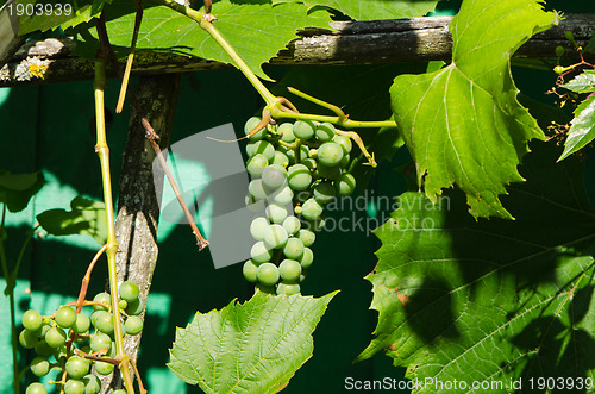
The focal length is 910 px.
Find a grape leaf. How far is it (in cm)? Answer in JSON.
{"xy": [77, 220], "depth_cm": 77.5}
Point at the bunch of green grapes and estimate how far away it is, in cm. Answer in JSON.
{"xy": [292, 197], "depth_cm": 62.9}
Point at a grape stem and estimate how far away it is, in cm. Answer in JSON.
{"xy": [361, 145], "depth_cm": 60.7}
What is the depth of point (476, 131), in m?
0.584
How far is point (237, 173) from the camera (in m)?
0.728
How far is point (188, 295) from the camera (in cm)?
86.2
